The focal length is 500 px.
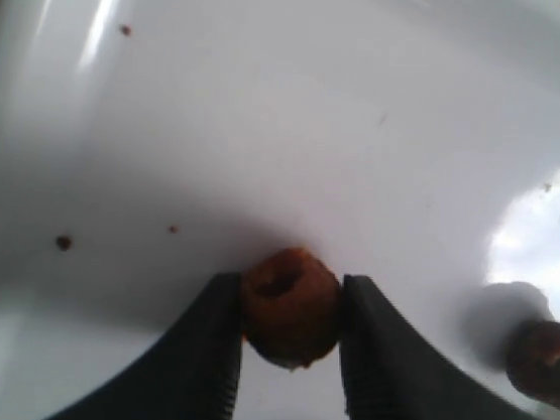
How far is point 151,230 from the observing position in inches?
4.44

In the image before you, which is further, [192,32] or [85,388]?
[85,388]

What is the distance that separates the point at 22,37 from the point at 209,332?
62 mm

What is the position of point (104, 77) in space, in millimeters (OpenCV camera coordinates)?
(-34, -26, 97)

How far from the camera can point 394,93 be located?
0.111 m

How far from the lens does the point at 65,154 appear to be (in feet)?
0.332

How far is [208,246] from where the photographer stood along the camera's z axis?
0.384ft

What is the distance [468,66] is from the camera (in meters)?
0.112

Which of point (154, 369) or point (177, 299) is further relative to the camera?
point (177, 299)

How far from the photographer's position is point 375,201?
0.397ft

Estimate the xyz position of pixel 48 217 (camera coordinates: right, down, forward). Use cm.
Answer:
(-4.8, 0.1, 10.6)

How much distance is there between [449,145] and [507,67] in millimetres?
22

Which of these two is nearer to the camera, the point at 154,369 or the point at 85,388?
the point at 154,369

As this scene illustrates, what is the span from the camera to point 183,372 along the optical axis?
77 mm

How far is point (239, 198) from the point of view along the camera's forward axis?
4.48 inches

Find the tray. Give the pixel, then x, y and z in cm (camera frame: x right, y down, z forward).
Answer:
[273, 111], at (-0.1, -2.2, 10.7)

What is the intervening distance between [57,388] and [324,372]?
0.220 ft
